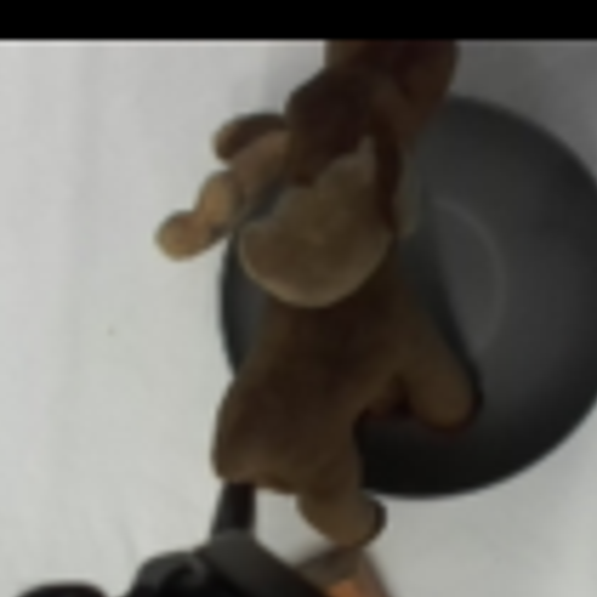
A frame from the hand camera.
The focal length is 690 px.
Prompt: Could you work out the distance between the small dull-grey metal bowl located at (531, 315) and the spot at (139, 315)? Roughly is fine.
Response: 8in

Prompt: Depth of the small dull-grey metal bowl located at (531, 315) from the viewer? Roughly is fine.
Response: 13in

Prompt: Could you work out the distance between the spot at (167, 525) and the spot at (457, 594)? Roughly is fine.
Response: 7in

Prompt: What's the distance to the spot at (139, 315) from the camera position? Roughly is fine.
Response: 14in

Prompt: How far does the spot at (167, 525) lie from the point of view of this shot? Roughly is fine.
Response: 15in

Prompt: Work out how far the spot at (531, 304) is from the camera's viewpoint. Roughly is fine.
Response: 13in

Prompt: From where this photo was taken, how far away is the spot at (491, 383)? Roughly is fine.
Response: 13in

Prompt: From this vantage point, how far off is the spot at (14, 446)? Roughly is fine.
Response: 15in

